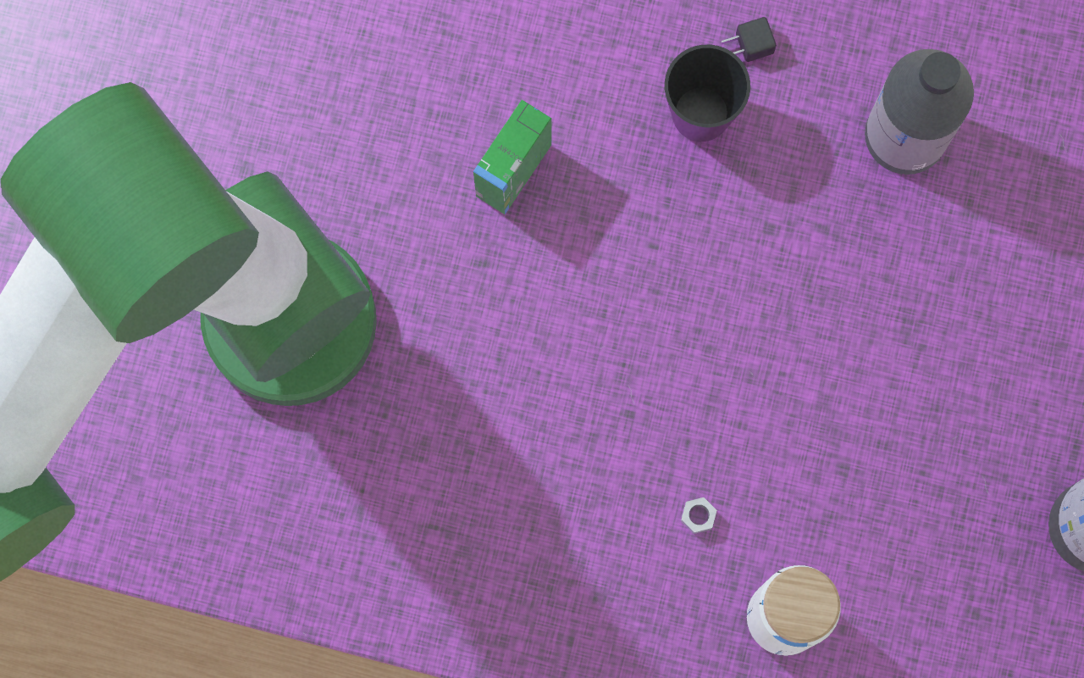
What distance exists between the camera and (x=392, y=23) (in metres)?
1.998

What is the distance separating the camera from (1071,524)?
1.834m

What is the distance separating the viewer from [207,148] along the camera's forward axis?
6.487 ft

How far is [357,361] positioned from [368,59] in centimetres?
26.7

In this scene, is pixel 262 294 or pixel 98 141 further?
pixel 262 294

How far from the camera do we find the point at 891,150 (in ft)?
6.307

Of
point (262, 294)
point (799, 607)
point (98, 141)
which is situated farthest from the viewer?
point (799, 607)

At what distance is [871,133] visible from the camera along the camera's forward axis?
1947 mm

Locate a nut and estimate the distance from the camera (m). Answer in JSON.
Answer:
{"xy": [706, 507], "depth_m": 1.906}

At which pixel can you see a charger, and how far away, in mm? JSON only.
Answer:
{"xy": [754, 39], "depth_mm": 1970}

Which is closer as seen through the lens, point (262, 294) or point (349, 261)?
point (262, 294)

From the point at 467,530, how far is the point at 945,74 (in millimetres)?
527

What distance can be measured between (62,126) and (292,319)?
358 mm

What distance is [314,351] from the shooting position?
181.3 cm

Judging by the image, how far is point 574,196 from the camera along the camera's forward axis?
196.9 centimetres

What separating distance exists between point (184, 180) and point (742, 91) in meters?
0.649

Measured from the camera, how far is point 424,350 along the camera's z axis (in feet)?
6.380

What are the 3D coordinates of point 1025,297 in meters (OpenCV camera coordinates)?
(0.400, -0.034, 1.952)

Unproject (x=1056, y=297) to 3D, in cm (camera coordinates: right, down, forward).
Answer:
(42.6, -3.5, 195.2)
